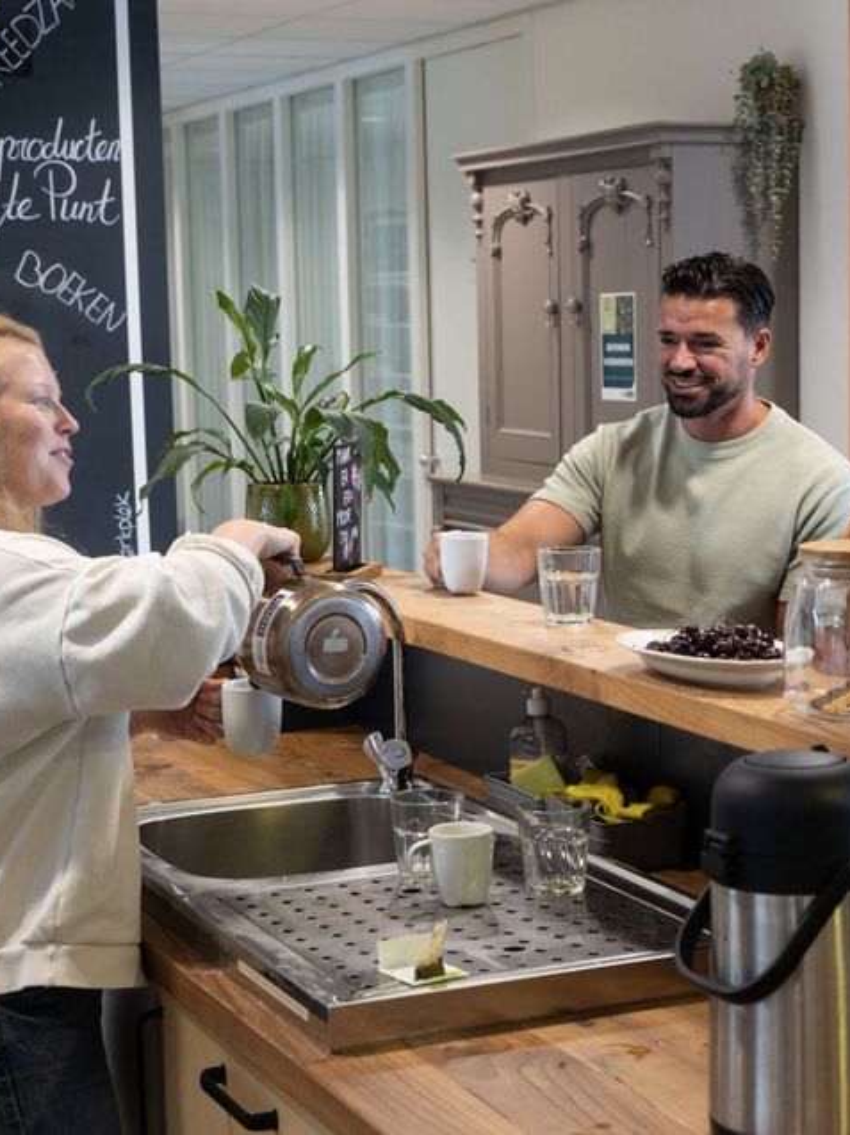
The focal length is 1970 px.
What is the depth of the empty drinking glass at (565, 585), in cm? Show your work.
Endpoints: (569, 546), (569, 626)
Real size ~ 10.9 cm
Size in the image = 626 - 546 = 80 px
Depth = focal length * real size / size in the image = 1970 * 10.9 / 80 = 268.4 cm
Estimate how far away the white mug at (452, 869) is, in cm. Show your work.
Endpoints: (452, 821), (452, 908)
Real size ~ 10.2 cm
Size in the image = 908 - 821 = 87 px
Depth = focal length * real size / size in the image = 1970 * 10.2 / 87 = 231.0 cm
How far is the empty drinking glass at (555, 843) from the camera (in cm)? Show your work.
Endpoints: (554, 798), (554, 900)
Real size ~ 12.0 cm
Size in the image = 900 - 798 = 102 px
Depth = focal length * real size / size in the image = 1970 * 12.0 / 102 = 231.8 cm
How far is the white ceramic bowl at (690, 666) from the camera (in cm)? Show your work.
Endpoints: (616, 640), (781, 682)
Real size ~ 18.7 cm
Size in the image = sqrt((781 - 616)**2 + (682 - 640)**2) = 170 px
Depth = focal length * real size / size in the image = 1970 * 18.7 / 170 = 216.7 cm
